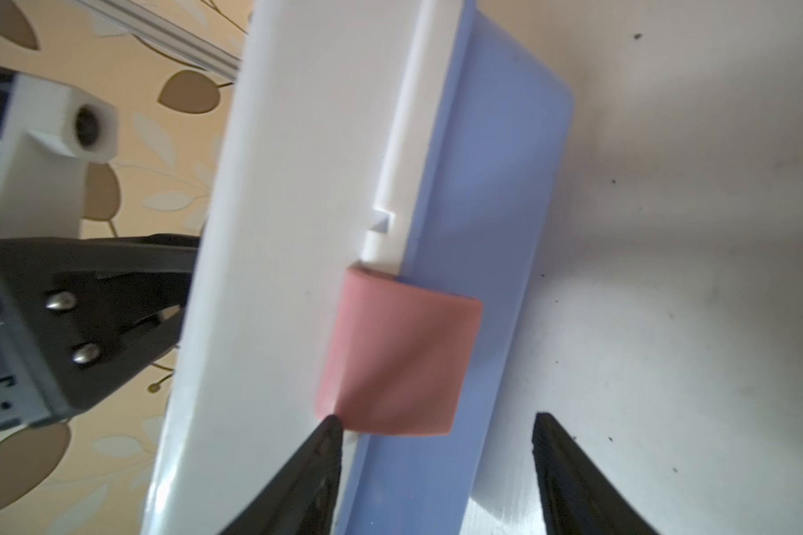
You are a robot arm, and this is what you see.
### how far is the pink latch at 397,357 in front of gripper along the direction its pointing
12 mm

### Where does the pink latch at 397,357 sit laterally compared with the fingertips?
left by 12 mm

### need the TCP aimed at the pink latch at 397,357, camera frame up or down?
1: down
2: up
2

